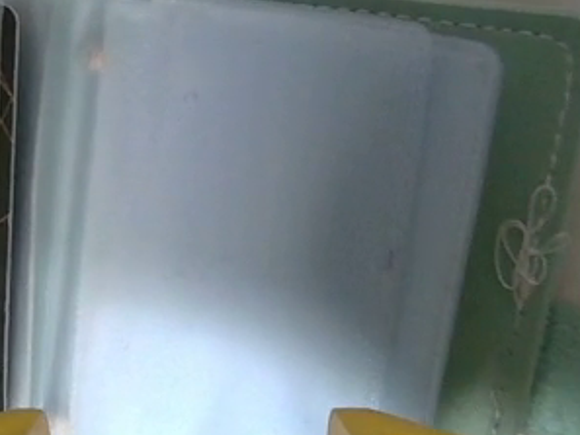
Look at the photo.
Q1. Which of the sleeves at (x=243, y=266) and pixel (x=0, y=432) is the camera farther from? Answer in a sentence.
A1. The sleeves at (x=243, y=266) are further away.

Q2. Camera-to-pixel (x=352, y=51) range? Report lengths in centimetres. A rough figure will do. Tell me briefly.
A2. 12 cm, roughly.

Q3. What's the range from the camera to the green card holder at (x=526, y=168)? Report lengths in centimetres. A rough figure will do. Tell me briefly.
A3. About 12 cm from the camera.

Q4. Estimate the real-world distance between the green card holder at (x=526, y=168) and the sleeves at (x=243, y=266). Report lengths in centimetres. A rough figure will do. Answer in a sentence.
A4. I'd say 5 cm.

Q5. For this image, determine the depth of pixel (x=202, y=387). Report lengths in centimetres. A rough figure will do. Tell me briefly.
A5. Somewhere near 14 cm.

Q6. what is distance of pixel (x=213, y=383) to the camera
Report lengths in centimetres. A rough figure will do. Tell me briefly.
A6. Depth: 14 cm.

Q7. I'd like to know the distance between pixel (x=0, y=432) and pixel (x=352, y=51). Report lengths in centimetres. A rough figure will do. Tell me briefly.
A7. approx 8 cm

Q8. How far is pixel (x=213, y=383) away from pixel (x=43, y=328)? Report lengths in centimetres. A rough figure will do. Tell me briefly.
A8. Around 4 cm, point to point.

